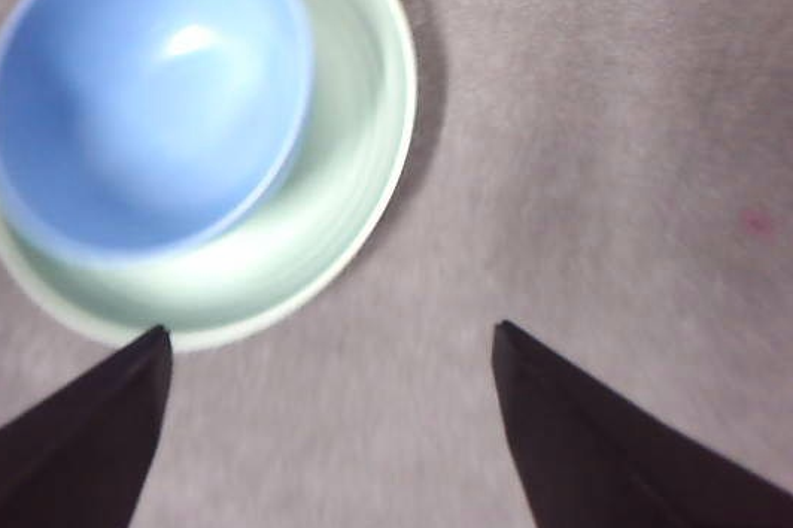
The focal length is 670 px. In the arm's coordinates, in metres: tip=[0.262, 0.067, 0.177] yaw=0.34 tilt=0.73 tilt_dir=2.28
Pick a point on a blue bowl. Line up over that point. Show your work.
Blue bowl: at (140, 90)
Where the gripper would land: (446, 372)
Offset right in the picture ≈ -0.141 m
Offset up in the picture ≈ 0.130 m
Picture right, in the arm's axes = (cos(yaw), sin(yaw)) = (cos(0.34), sin(0.34)) = (0.943, 0.333)
Picture up, in the arm's axes = (-sin(yaw), cos(yaw)) = (-0.333, 0.943)
Move = offset right * picture right + offset up * picture up = -0.141 * (0.943, 0.333) + 0.130 * (-0.333, 0.943) = (-0.176, 0.076) m
Target = tip + move = (0.262, 0.067) + (-0.176, 0.076) = (0.086, 0.143) m
Length of the move = sqrt((-0.176)^2 + 0.076^2) = 0.192 m
Lined up already (within 0.02 m)? 0.192 >= 0.02, so no
